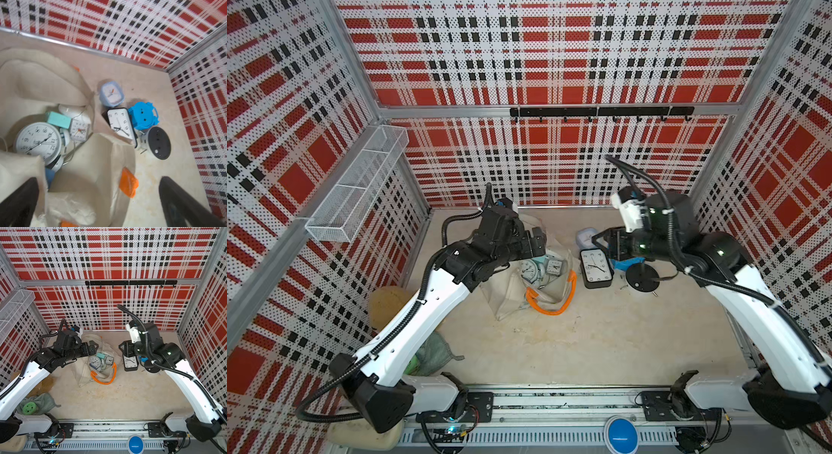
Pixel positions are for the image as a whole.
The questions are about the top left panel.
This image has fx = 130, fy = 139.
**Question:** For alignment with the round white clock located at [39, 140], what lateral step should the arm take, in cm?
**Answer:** left 14.9 centimetres

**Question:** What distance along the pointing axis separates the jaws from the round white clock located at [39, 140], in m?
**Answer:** 0.194 metres

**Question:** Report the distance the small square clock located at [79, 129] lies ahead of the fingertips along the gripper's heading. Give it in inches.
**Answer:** 9.8 inches

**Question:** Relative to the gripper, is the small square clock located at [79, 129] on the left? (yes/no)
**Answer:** yes

